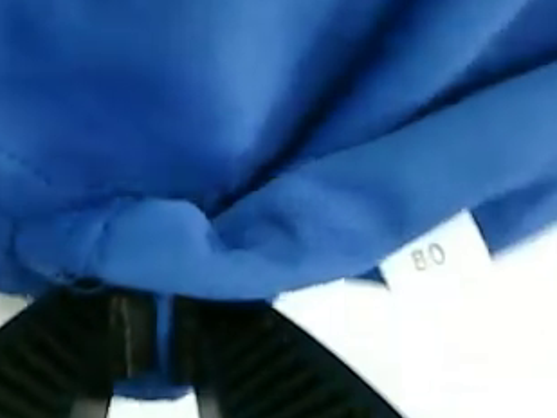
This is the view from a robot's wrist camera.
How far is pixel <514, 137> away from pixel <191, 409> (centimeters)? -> Approximately 8.8 cm
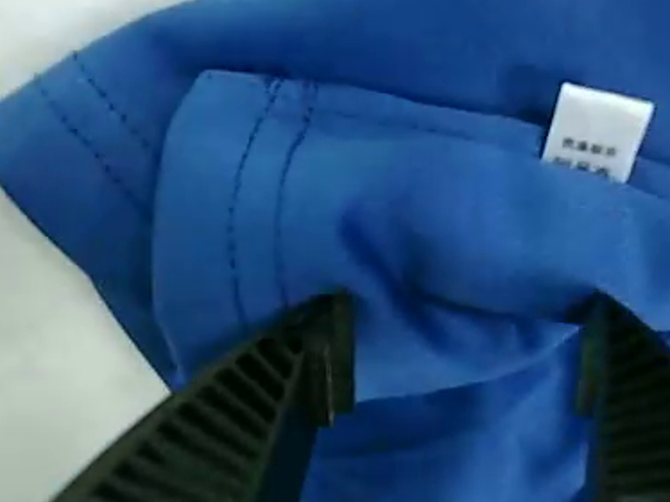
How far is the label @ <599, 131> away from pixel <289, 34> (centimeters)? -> Approximately 5.2 cm
